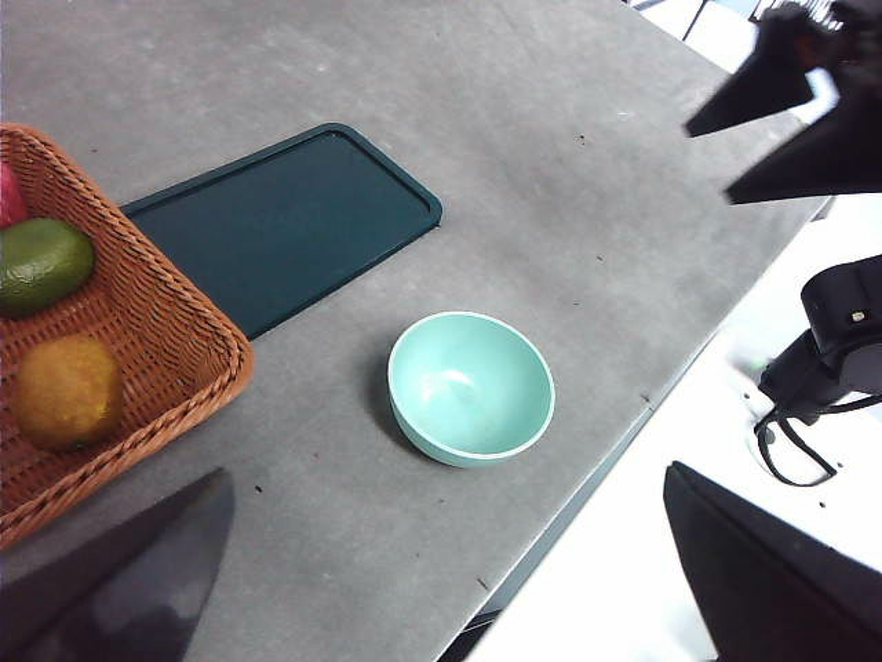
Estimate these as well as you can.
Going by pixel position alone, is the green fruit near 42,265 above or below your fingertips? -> above
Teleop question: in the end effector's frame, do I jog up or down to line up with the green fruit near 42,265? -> down
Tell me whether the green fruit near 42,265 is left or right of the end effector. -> left
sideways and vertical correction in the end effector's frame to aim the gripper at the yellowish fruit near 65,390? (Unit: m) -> left by 0.223; down by 0.087
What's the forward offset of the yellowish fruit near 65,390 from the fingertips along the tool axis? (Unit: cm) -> 22.2
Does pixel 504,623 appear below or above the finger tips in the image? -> below
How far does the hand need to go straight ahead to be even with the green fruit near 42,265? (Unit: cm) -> 29.2
